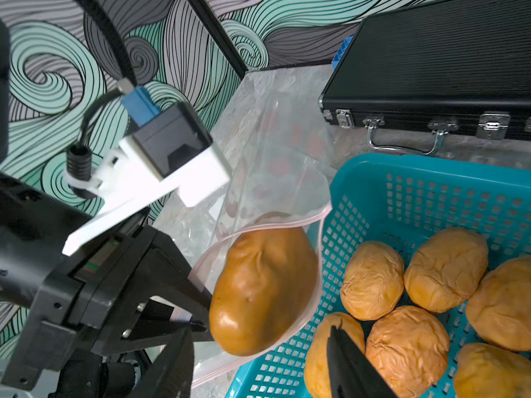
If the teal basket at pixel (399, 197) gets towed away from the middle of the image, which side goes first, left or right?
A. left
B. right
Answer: B. right
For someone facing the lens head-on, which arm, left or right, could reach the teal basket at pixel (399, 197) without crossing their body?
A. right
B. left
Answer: B. left
